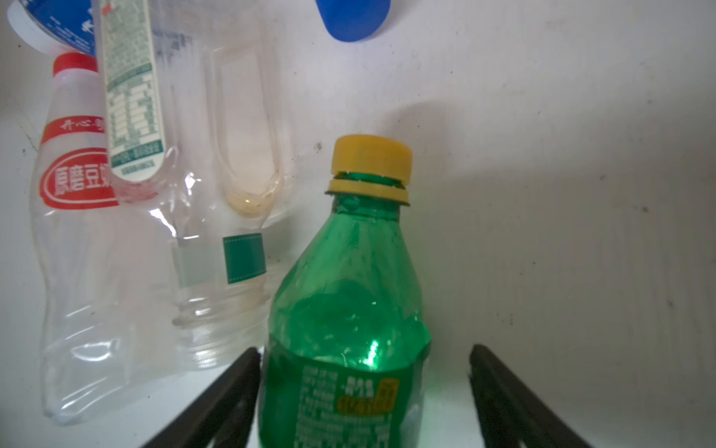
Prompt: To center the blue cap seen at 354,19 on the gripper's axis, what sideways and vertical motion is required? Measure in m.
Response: 0.005 metres to the left, then 0.112 metres up.

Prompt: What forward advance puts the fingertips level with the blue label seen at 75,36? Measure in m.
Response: Approx. 0.106 metres.

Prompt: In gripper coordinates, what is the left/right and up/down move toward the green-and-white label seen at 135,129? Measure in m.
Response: 0.093 metres to the left, then 0.073 metres up.

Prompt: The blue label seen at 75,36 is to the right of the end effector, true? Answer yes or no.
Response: No.

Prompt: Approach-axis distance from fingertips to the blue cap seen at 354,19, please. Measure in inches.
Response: Approx. 2.8 inches.

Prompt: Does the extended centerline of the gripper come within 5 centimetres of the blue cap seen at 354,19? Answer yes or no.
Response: No.

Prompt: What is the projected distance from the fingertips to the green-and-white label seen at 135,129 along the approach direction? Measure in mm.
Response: Approx. 42 millimetres.

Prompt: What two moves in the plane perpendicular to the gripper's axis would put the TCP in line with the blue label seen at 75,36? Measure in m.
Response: 0.165 metres to the left, then 0.111 metres up.

